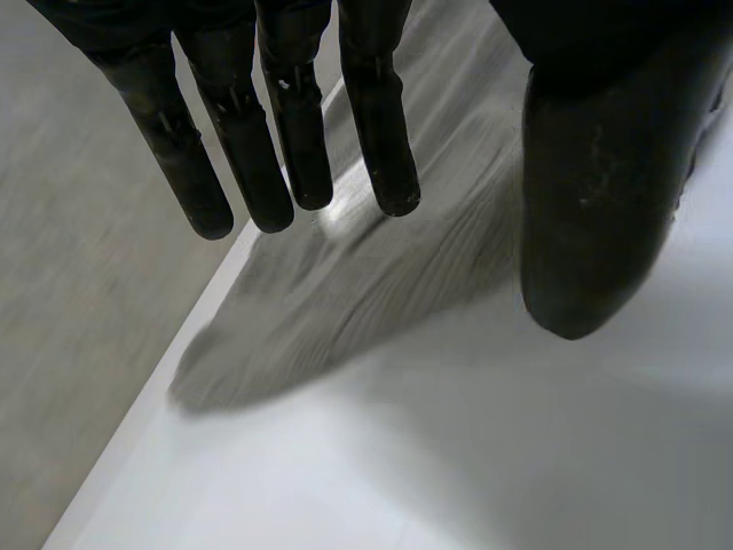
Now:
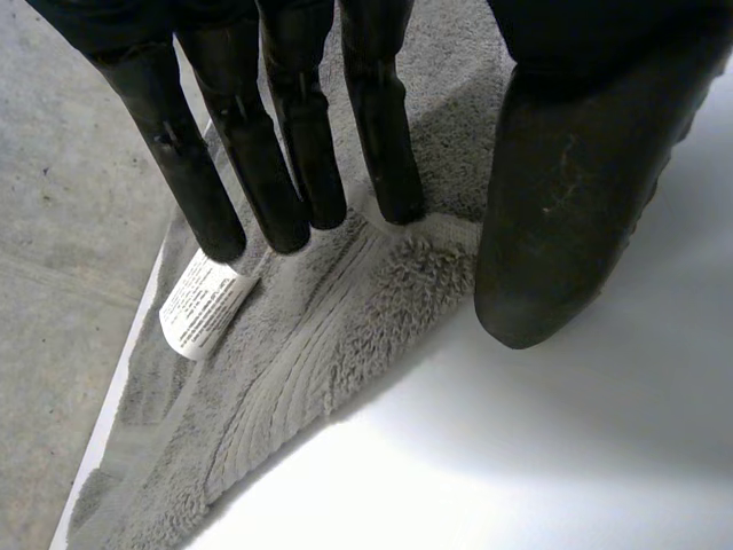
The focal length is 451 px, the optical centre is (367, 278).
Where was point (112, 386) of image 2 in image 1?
[222, 266]
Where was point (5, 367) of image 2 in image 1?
[146, 223]
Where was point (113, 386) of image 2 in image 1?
[223, 266]
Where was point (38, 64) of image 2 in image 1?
out of view
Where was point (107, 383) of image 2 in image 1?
[218, 262]
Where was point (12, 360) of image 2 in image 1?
[152, 219]
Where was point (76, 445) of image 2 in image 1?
[183, 305]
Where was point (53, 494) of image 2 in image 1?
[159, 338]
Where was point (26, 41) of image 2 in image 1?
out of view
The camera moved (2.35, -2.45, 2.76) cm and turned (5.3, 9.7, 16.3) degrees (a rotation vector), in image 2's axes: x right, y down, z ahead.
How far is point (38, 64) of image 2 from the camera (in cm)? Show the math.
In image 1: out of view, so can't triangulate
Depth ≈ 63.1 cm
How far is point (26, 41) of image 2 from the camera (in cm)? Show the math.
In image 1: out of view, so can't triangulate
Depth ≈ 63.1 cm
